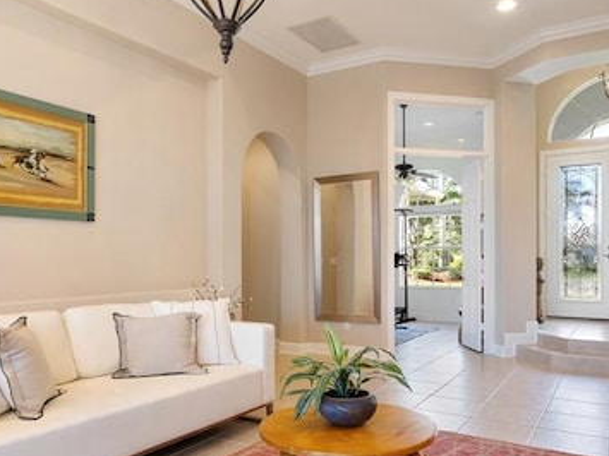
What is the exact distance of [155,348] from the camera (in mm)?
3219

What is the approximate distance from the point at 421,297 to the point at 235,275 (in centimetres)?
543

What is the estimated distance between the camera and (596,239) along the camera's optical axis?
752cm

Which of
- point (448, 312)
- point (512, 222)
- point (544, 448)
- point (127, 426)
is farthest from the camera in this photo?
point (448, 312)

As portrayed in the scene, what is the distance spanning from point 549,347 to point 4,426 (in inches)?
209

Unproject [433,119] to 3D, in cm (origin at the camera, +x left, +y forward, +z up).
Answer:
(-203, 852, 170)

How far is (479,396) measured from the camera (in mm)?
4321

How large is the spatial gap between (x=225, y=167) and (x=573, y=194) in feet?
17.5

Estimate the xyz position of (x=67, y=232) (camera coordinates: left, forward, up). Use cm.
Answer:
(165, 364, -4)

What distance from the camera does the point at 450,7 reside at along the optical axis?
4988mm

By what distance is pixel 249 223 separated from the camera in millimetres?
6910

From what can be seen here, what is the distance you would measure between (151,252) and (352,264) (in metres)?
2.66

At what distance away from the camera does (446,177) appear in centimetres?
1020

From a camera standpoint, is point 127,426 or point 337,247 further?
point 337,247

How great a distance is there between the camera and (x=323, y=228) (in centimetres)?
632

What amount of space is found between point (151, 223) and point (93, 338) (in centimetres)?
133

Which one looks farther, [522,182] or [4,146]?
[522,182]

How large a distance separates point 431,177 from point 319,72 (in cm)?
462

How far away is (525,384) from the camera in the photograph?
4.74 meters

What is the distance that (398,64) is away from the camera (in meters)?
6.06

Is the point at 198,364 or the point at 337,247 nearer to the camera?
the point at 198,364

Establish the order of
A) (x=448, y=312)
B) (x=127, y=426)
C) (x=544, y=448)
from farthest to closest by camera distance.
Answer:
(x=448, y=312) → (x=544, y=448) → (x=127, y=426)

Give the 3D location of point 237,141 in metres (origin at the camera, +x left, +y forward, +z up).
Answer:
(0.65, 5.15, 0.83)
